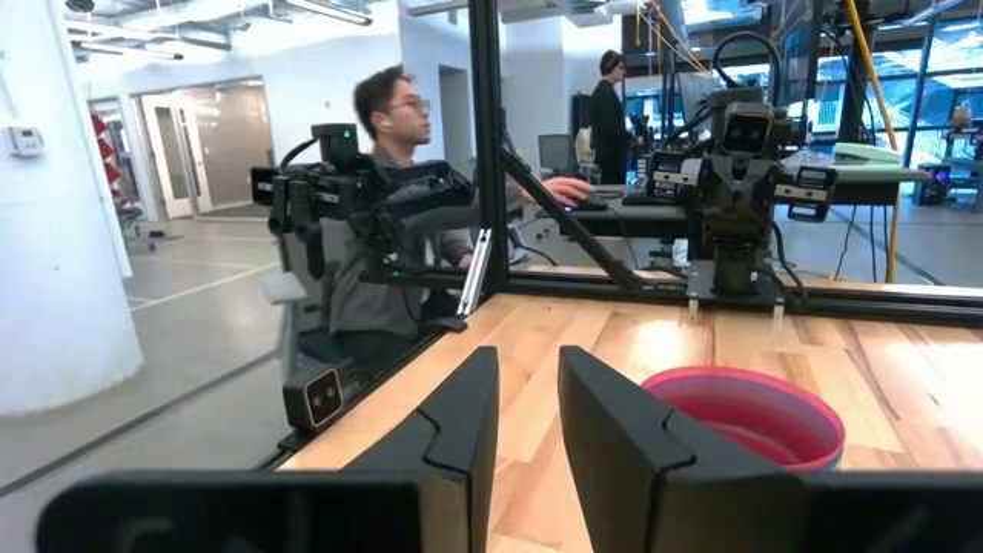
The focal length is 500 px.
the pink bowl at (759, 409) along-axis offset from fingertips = 0.19 m
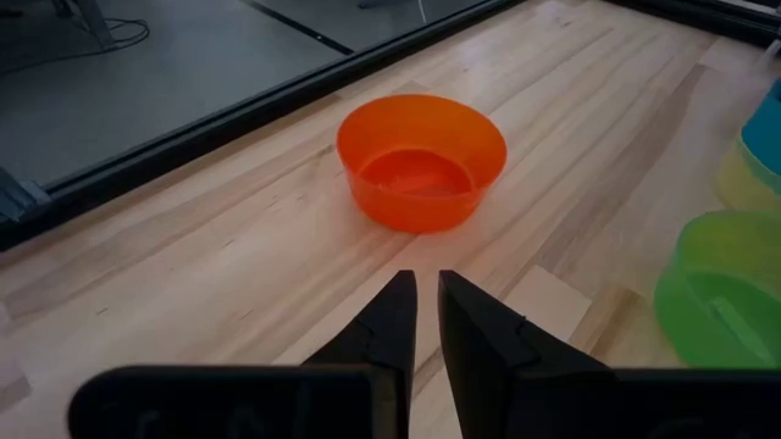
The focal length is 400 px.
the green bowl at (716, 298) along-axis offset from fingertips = 0.12 m
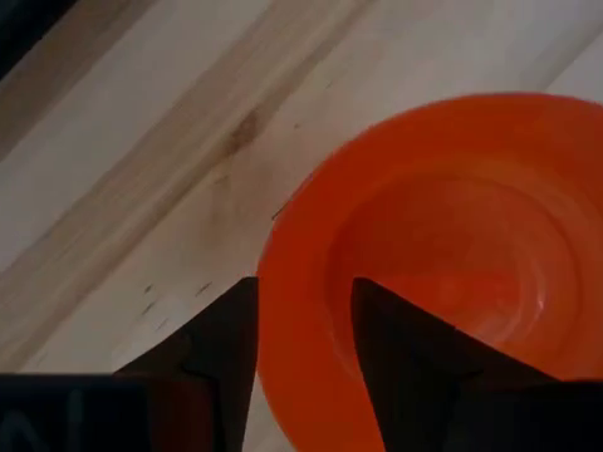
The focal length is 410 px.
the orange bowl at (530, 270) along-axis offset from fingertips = 0.03 m
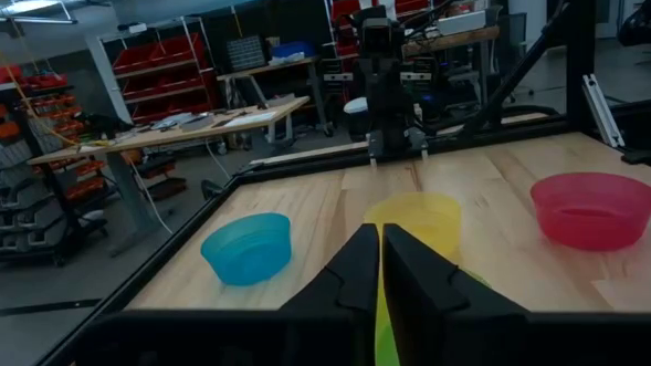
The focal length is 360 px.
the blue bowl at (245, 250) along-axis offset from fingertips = 0.32 m
